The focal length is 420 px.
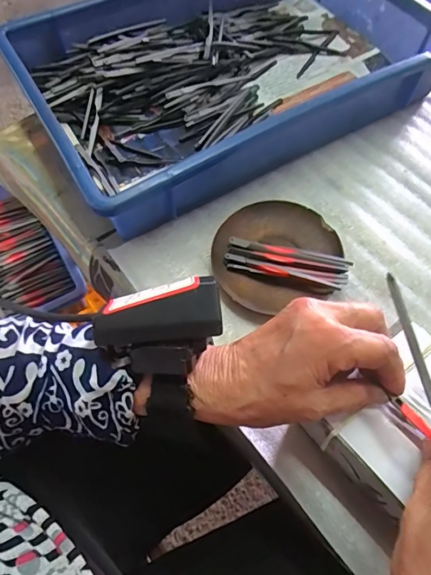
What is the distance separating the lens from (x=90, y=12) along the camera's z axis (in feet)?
1.49

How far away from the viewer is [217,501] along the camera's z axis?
0.43 meters

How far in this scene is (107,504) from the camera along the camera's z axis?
0.39 meters

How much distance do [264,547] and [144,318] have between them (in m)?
0.24

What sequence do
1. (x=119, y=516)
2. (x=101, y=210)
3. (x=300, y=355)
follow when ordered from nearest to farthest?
(x=300, y=355) < (x=101, y=210) < (x=119, y=516)

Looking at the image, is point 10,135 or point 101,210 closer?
point 101,210

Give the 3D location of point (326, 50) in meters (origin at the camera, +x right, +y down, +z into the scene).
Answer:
(0.142, -0.303, 0.522)

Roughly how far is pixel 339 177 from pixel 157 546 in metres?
0.40

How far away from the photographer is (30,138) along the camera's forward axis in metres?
0.47

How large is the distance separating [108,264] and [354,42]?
0.43 m

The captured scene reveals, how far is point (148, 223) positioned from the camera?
390 mm

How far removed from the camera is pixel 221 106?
0.47 metres

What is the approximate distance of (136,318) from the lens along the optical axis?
0.738 ft

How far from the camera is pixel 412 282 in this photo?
373 millimetres

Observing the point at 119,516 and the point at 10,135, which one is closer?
the point at 119,516

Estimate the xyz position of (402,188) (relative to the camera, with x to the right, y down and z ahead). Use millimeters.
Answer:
(192, -101, 422)

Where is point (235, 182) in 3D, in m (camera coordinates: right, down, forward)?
(0.020, -0.105, 0.416)

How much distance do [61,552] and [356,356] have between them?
0.21m

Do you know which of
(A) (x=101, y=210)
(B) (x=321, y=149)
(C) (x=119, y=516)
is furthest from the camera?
(B) (x=321, y=149)

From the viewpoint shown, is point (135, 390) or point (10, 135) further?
point (10, 135)

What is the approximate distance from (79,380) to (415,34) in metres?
0.51

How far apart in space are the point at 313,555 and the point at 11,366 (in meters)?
0.26

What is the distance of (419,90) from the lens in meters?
0.46
